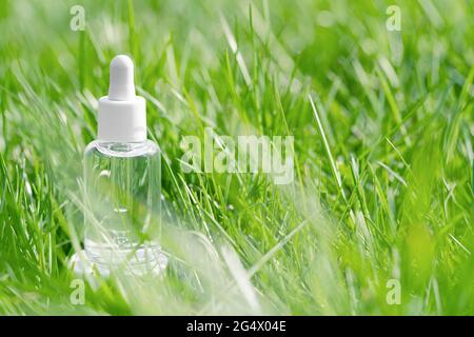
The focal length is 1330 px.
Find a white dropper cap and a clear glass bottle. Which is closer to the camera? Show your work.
White dropper cap: at (122, 105), depth: about 57.0 cm
Clear glass bottle: at (123, 183), depth: about 63.4 cm
Comparison: 57.0 < 63.4
Answer: white dropper cap
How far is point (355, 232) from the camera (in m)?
0.60
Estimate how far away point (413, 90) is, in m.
0.77
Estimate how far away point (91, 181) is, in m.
0.63
